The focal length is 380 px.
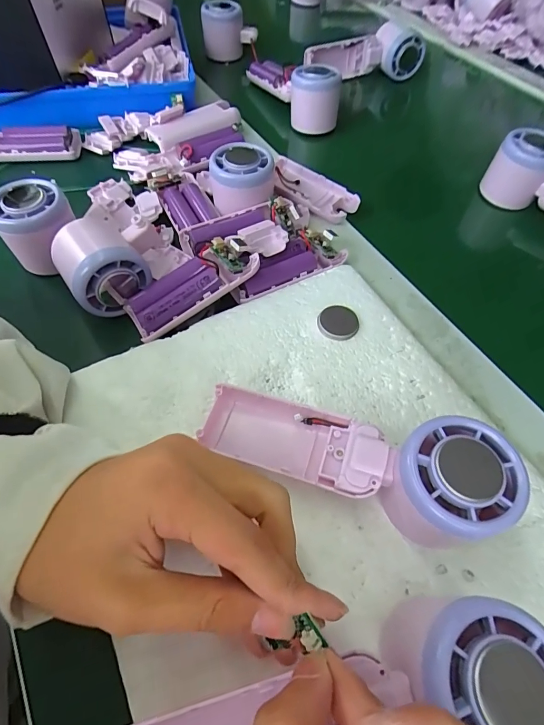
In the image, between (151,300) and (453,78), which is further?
(453,78)

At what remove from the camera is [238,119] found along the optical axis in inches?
17.24

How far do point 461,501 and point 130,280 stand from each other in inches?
10.08

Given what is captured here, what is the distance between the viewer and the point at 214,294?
0.282 meters

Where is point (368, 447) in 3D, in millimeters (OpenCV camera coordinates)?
(51, 46, 206)

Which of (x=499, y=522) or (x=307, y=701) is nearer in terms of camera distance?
(x=307, y=701)

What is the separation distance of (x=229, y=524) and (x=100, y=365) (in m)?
0.170

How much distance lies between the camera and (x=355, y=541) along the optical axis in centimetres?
21.2

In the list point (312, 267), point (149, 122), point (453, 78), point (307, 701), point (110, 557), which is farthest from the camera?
point (453, 78)

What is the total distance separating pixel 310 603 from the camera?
146 mm

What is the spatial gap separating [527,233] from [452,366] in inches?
8.77

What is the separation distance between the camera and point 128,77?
41.6 cm

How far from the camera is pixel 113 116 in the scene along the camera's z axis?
430 mm

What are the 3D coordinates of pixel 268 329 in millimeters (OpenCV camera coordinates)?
(-3, -25, 284)

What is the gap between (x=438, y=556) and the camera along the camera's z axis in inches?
8.22

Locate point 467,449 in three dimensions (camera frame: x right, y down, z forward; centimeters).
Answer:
(9.3, 4.1, 18.2)

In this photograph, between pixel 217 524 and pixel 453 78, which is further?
pixel 453 78

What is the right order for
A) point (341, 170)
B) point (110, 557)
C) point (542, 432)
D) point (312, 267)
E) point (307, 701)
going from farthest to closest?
point (341, 170), point (312, 267), point (542, 432), point (110, 557), point (307, 701)

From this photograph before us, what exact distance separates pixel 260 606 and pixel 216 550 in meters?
0.032

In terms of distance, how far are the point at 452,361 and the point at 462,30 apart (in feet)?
2.086

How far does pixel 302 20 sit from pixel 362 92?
12.95 inches

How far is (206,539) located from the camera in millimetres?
143

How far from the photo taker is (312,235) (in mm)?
332
